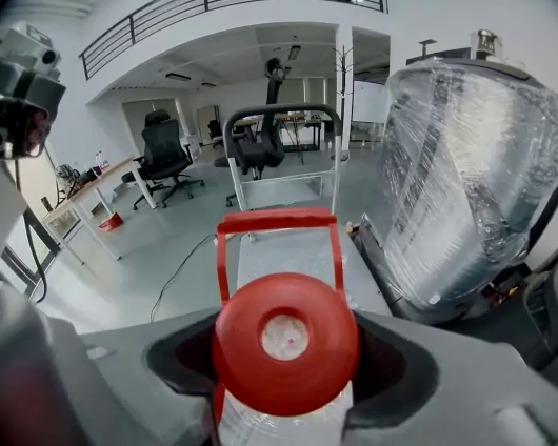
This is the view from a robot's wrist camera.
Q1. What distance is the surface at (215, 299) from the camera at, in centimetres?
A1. Its depth is about 86.9cm.

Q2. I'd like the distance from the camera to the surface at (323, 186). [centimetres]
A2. Depth: 78.4cm.

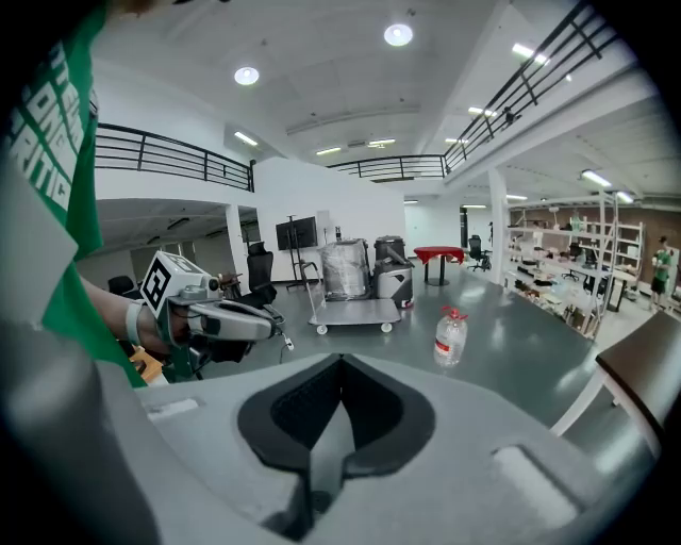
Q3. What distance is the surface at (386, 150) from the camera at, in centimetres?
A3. Its depth is about 684.2cm.

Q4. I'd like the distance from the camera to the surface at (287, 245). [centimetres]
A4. Depth: 392.8cm.

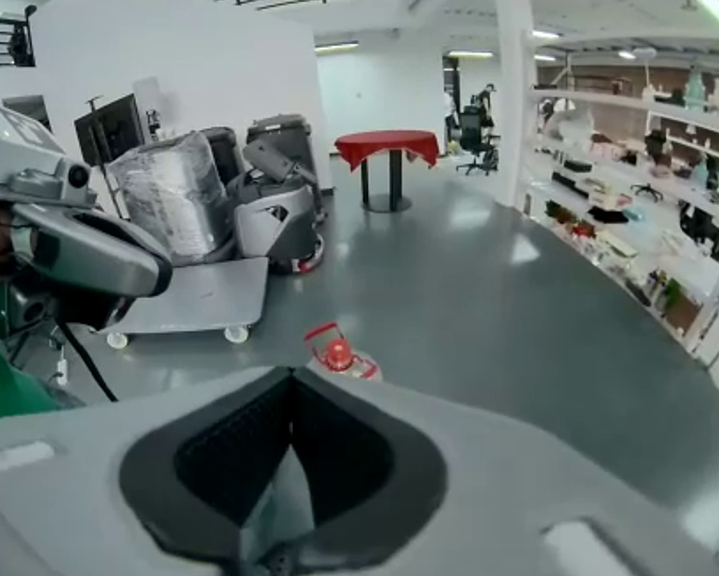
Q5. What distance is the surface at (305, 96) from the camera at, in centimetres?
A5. Its depth is about 245.0cm.

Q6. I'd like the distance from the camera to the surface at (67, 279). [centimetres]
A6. Depth: 9.9cm.

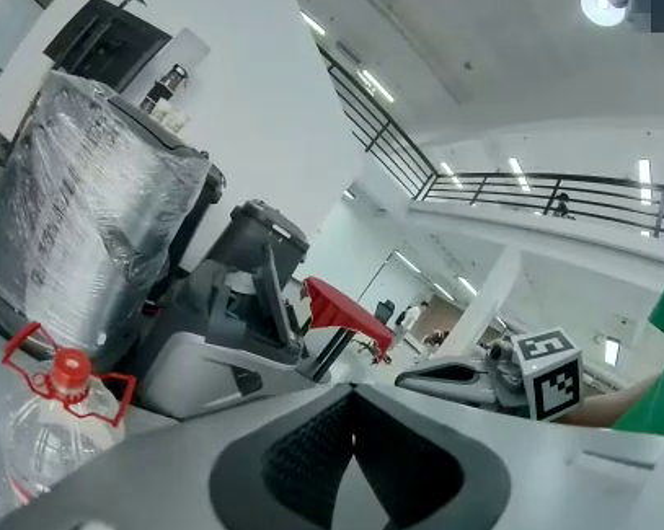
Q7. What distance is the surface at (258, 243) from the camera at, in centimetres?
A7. Its depth is about 155.9cm.

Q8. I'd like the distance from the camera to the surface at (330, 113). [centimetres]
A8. Depth: 222.5cm.

